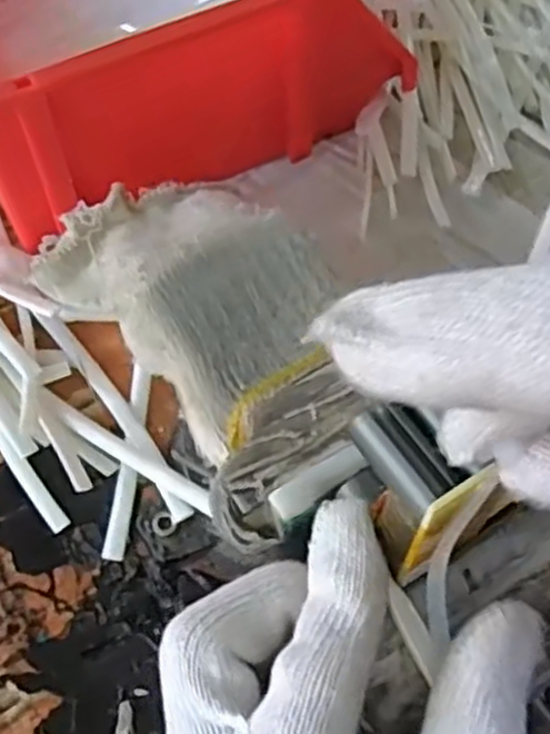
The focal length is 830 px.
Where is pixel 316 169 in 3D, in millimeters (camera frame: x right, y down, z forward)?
(24, -115, 488)

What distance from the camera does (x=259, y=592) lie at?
238mm

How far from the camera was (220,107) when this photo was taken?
424 millimetres

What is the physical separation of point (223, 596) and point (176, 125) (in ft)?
0.86

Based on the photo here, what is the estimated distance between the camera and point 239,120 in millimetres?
436

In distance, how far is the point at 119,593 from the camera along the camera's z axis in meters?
0.37

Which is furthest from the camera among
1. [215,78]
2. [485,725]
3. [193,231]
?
[215,78]

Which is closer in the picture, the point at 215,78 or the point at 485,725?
the point at 485,725

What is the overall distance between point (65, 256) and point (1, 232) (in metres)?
0.12

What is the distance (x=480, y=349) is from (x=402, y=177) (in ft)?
1.17

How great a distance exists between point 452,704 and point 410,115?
361 millimetres

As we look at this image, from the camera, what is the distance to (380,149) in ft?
1.57

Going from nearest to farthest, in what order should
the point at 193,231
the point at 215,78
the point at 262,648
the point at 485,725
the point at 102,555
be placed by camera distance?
1. the point at 485,725
2. the point at 262,648
3. the point at 193,231
4. the point at 102,555
5. the point at 215,78

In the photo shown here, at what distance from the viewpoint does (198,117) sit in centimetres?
42.3

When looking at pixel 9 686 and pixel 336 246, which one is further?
pixel 336 246

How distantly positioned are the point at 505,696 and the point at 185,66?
1.024 ft

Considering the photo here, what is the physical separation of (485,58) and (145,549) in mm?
358

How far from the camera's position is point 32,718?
0.34 metres

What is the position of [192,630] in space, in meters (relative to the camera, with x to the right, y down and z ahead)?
(-0.023, 0.074, 0.229)

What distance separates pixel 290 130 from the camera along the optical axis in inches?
18.09

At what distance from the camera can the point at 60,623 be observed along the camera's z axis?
0.36 metres

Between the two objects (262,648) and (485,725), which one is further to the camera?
(262,648)

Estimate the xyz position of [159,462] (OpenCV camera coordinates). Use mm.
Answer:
(-53, 44, 379)
